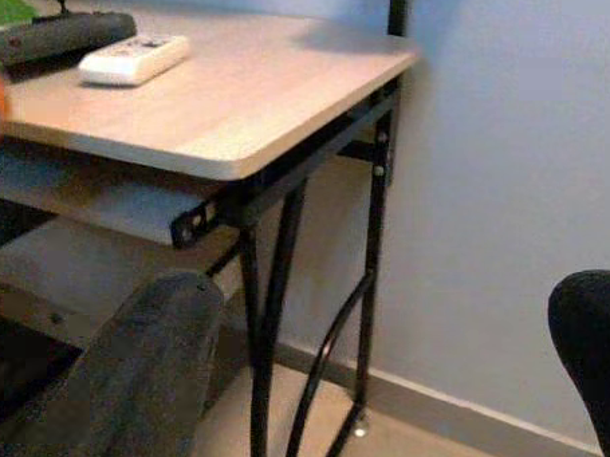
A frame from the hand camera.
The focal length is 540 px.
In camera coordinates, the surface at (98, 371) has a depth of seven centimetres.
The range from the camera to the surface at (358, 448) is one hundred centimetres.
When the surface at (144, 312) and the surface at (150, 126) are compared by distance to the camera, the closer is the surface at (144, 312).
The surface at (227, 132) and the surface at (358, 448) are eighty centimetres apart.
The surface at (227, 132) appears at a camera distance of thirty-eight centimetres.
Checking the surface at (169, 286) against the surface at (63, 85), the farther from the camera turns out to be the surface at (63, 85).
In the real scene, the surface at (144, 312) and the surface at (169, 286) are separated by one centimetre, point to point.
